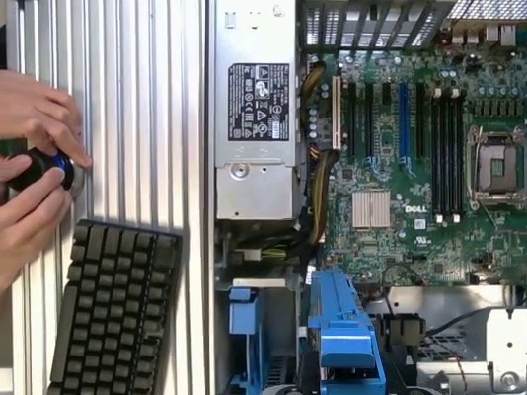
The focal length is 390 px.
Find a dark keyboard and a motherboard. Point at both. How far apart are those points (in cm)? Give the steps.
Dark keyboard: at (119, 293), depth ~ 45.1 cm
Motherboard: at (450, 187), depth ~ 46.9 cm
Difference in the image plane ~ 41.2 cm
Depth difference = 46.9 - 45.1 = 1.8 cm
Straight-line distance = sqrt(difference in the image plane**2 + depth difference**2) = sqrt(41.2**2 + 1.8**2) = 41.2 cm
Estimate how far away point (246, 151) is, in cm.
32.1
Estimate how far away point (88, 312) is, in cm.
45.4
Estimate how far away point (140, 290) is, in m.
0.449
